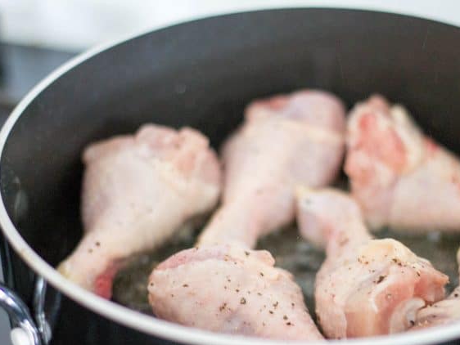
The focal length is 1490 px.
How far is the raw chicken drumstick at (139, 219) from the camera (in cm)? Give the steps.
Edge pixels: (58, 269), (208, 138)
True size ≈ 10.4 cm
Size in the image = sqrt((208 - 58)^2 + (269 - 138)^2) = 199 px
Depth = focal length * true size / size in the image = 1490 * 10.4 / 199 = 77.9 cm
